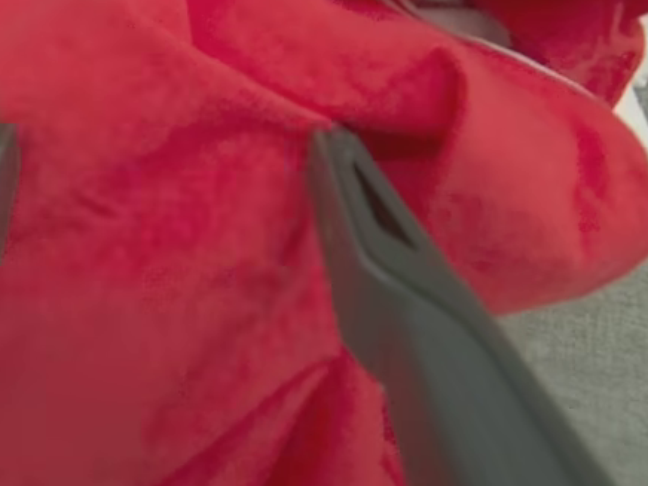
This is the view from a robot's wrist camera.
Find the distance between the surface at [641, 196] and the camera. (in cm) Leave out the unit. 13.2
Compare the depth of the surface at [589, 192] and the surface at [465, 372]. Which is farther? surface at [589, 192]
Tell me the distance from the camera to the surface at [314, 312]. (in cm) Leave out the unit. 11.3
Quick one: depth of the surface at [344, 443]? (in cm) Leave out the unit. 11.9
